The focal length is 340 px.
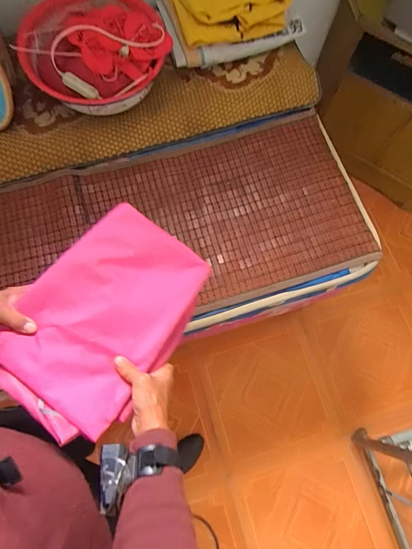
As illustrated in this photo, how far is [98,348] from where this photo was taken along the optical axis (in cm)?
53.4

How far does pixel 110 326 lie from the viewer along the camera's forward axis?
54.8 cm

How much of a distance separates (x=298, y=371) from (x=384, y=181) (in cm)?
97.8

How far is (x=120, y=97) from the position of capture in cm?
86.1

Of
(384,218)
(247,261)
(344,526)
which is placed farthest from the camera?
(384,218)

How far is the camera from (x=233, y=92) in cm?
99.0

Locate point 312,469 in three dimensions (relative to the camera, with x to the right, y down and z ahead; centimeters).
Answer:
(41.4, 75.6, 131.4)

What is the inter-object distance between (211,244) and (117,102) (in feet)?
1.50

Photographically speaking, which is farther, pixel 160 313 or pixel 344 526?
pixel 344 526

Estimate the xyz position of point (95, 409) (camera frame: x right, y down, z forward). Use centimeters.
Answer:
(-16.4, 20.1, 50.7)

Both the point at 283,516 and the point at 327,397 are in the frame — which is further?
the point at 327,397

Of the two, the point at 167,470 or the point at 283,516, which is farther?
the point at 283,516

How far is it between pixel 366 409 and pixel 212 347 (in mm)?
674

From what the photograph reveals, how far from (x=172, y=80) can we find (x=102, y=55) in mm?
221

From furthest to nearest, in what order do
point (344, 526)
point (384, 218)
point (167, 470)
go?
point (384, 218), point (344, 526), point (167, 470)

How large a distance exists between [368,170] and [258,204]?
3.229 feet

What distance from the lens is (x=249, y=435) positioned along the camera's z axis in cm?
133.8

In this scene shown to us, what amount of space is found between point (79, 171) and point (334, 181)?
699 mm

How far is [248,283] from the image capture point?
0.85 meters

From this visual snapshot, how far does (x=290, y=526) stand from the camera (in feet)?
4.15

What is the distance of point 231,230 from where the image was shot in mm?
891

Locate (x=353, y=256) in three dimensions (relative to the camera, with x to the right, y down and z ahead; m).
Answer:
(0.378, -0.047, 0.860)

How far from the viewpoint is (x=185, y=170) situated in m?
0.95
